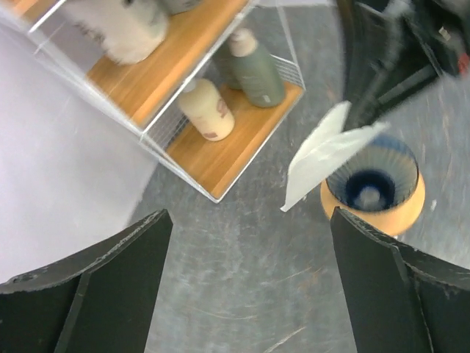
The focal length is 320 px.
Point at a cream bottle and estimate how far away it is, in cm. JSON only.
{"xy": [202, 104], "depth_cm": 57.7}
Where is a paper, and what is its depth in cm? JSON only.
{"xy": [330, 146], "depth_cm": 21.0}
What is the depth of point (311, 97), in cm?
65.9
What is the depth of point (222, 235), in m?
0.586
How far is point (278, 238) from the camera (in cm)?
54.9
